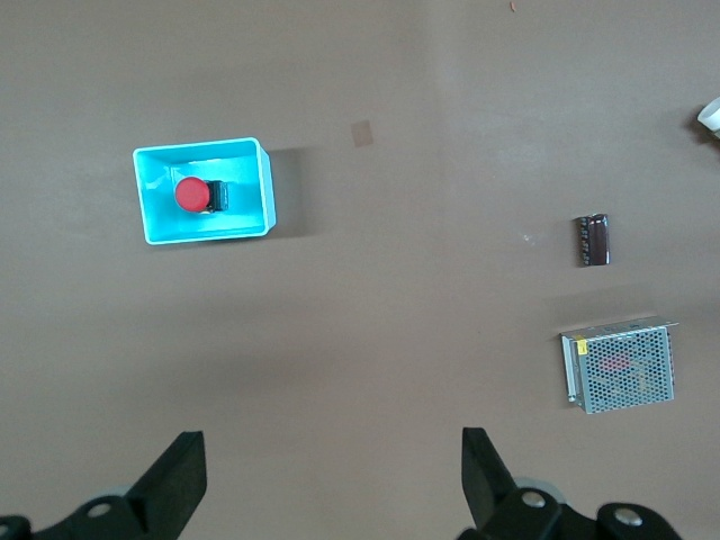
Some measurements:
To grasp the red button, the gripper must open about 3.8 centimetres.
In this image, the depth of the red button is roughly 47.9 centimetres.
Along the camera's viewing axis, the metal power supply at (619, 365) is 54.0 centimetres out.
